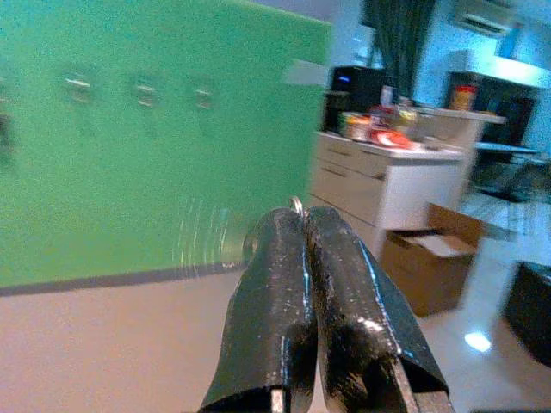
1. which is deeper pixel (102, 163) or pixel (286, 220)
The farther one is pixel (102, 163).
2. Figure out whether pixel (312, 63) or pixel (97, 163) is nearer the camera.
That would be pixel (97, 163).
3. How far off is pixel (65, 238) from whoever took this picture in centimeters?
Roughly 55.3 cm from the viewpoint.
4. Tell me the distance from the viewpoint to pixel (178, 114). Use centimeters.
Roughly 56.2 cm.
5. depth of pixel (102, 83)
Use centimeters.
50.9 cm or so.
